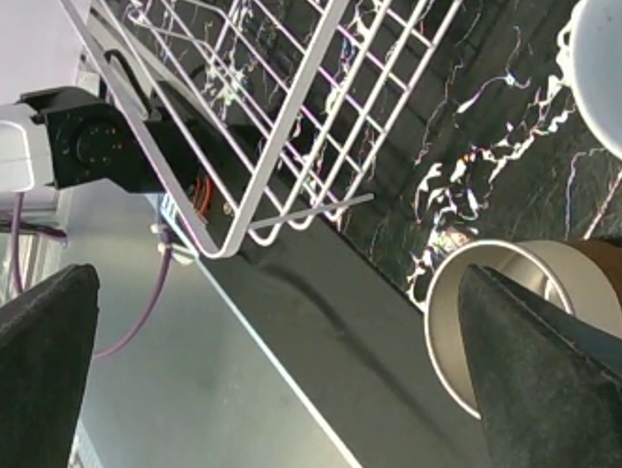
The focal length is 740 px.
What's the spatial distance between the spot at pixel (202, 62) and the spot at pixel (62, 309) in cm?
~54.8 cm

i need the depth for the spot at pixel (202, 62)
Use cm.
~64.3 cm

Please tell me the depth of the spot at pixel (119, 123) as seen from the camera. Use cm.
~55.0 cm

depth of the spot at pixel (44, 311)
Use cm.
~11.3 cm

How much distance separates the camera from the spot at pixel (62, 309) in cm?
~12.3 cm

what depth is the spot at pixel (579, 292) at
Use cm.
~29.6 cm

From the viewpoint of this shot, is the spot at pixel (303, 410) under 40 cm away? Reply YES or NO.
NO

